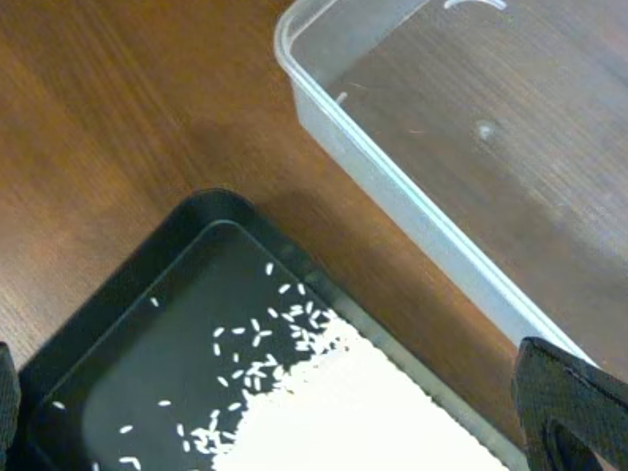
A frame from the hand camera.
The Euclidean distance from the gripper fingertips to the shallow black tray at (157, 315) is 8.3 in.
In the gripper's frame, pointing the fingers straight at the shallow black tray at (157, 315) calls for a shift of 2.5 in to the left and 4.8 in down.
